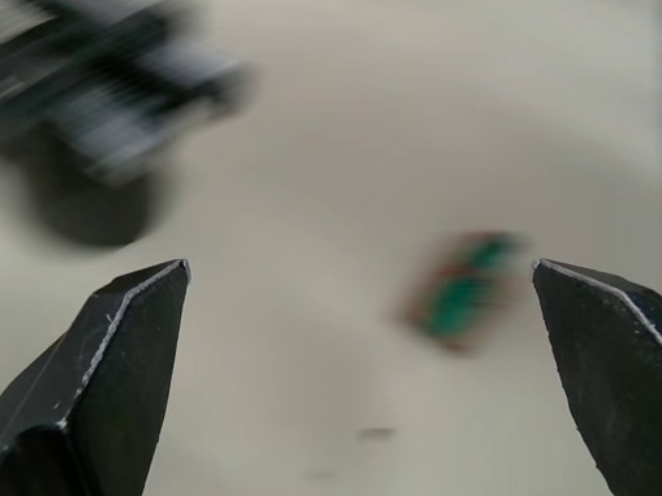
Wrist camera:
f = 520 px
- Tell me how far into the scene the spot at pixel (177,314) sits, measured from the camera.
- 9.6 cm
- Need depth of the spot at pixel (446,353) from the camera.
- 15.7 cm
- Estimate the camera's range to the spot at pixel (110,486).
- 6.5 cm
